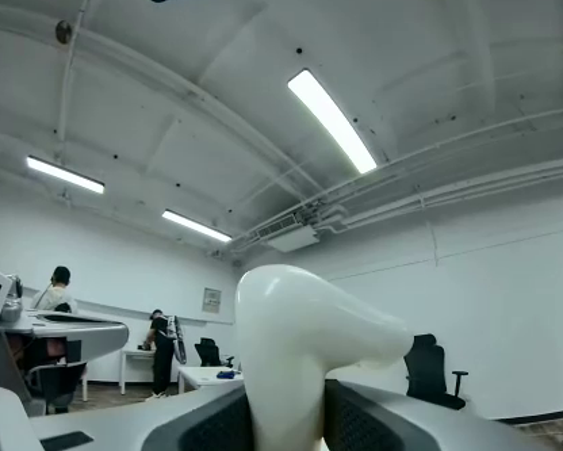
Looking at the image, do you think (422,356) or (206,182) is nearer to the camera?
(422,356)

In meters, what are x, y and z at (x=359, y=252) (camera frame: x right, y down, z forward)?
(1.244, 0.402, 3.106)

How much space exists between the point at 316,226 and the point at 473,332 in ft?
8.546

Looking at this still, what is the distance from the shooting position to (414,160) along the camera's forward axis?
96.31 inches

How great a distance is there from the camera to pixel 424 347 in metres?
1.770

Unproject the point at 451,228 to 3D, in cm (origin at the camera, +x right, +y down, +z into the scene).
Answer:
(227.2, -7.9, 227.4)

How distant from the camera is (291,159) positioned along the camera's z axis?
9.768ft

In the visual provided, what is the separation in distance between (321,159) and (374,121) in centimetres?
88.0

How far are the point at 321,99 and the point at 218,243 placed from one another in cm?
359.3

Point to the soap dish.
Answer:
[291, 373]

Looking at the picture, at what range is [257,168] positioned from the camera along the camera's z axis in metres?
2.846

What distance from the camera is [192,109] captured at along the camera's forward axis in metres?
2.177

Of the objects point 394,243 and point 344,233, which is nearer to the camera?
point 394,243

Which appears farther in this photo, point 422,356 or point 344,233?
point 344,233

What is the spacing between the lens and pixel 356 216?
2.728m

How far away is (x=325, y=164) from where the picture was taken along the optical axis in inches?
119.74

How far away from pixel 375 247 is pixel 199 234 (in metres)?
3.405

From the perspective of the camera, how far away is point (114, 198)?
10.936 feet
